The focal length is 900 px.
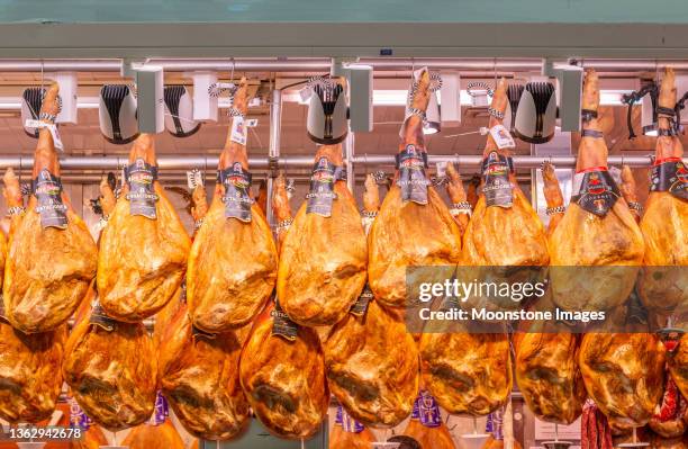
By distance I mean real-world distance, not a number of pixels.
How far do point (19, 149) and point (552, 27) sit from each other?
4084mm

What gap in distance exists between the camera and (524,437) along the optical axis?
6176 millimetres

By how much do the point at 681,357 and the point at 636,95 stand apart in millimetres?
1032

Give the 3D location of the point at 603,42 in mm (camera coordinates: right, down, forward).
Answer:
(918, -645, 3197)

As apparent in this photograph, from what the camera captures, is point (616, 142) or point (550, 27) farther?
point (616, 142)

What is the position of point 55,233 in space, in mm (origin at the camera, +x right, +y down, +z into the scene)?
(-1079, 34, 3375)

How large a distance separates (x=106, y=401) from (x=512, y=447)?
6.76 feet

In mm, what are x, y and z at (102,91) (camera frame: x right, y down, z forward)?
(-902, -496, 3375)

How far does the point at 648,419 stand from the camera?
3502mm

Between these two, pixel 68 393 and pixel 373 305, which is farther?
pixel 68 393

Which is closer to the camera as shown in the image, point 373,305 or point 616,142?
point 373,305

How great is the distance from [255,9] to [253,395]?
1443 mm

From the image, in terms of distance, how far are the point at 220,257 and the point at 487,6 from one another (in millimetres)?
1302

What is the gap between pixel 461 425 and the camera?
652cm

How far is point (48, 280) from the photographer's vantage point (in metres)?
3.32

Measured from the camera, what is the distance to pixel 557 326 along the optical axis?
3.50 meters

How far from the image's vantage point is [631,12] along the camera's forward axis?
3.10 metres

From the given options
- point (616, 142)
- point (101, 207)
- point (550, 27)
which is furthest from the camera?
point (616, 142)

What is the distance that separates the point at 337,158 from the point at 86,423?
2.09m

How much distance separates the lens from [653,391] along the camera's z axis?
351 centimetres

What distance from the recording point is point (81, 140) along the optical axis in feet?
19.9

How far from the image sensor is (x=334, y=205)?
3.43 meters

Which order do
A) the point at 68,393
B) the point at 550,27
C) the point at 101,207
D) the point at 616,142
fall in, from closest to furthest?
1. the point at 550,27
2. the point at 101,207
3. the point at 68,393
4. the point at 616,142
